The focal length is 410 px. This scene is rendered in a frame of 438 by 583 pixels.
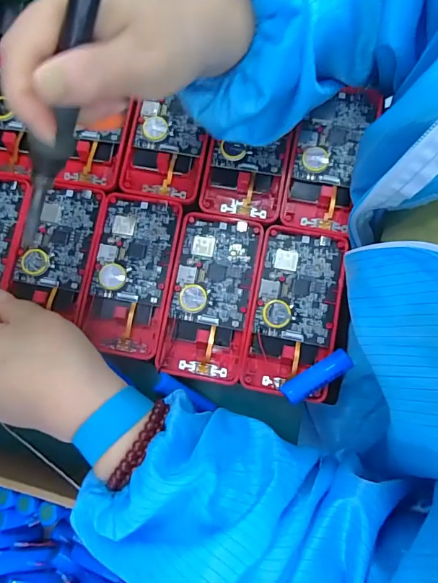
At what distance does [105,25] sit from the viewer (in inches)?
7.13

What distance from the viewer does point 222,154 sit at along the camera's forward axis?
0.325 meters

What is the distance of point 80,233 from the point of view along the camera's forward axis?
32.0cm

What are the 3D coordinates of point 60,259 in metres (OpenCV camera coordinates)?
(-0.124, -0.025, 0.317)

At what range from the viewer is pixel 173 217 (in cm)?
32.1

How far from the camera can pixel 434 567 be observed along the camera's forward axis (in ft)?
0.599

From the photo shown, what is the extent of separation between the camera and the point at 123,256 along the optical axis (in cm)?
31.5

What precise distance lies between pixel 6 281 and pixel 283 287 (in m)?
0.212

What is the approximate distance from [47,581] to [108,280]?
209 millimetres

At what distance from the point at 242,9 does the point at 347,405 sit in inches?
11.18

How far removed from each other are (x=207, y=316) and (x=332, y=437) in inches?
5.69

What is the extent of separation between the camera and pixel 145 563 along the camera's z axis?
0.212 meters

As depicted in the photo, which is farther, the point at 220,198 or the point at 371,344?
the point at 220,198

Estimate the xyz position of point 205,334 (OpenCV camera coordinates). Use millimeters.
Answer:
(-10, 31, 301)

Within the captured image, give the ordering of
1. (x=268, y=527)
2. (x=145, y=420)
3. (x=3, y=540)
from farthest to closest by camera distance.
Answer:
(x=3, y=540)
(x=145, y=420)
(x=268, y=527)

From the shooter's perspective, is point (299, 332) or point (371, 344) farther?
point (299, 332)

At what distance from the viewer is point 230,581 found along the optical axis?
0.664 feet

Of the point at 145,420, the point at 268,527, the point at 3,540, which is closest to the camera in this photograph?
the point at 268,527

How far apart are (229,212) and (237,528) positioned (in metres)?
0.215

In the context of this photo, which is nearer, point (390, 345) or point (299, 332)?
point (390, 345)

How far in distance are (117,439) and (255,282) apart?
14.7cm

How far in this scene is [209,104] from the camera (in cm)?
27.2

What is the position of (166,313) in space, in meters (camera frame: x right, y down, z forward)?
(-0.040, 0.016, 0.308)
